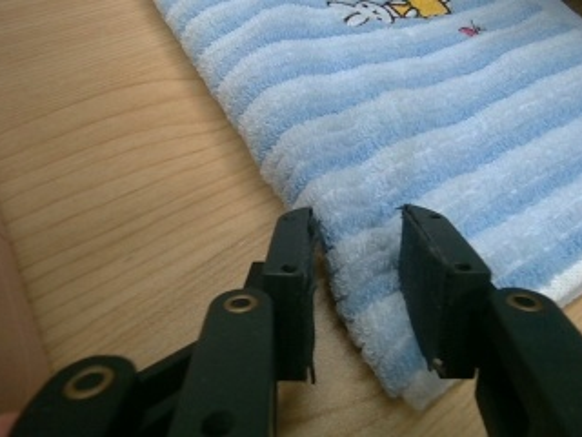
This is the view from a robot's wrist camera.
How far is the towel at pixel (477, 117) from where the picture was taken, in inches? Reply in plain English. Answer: 5.2 inches from the camera.
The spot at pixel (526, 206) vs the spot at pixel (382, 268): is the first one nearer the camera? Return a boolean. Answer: False
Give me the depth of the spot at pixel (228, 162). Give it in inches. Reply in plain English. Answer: It's 5.4 inches away.
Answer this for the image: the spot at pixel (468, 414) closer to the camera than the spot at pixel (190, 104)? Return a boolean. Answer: True
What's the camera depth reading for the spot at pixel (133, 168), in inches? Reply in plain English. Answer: 5.3 inches, roughly.
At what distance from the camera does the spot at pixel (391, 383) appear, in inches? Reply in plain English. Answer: The camera is 3.5 inches from the spot at pixel (391, 383).
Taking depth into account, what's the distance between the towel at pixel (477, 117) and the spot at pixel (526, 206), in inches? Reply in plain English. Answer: Roughly 1.4 inches in a straight line.
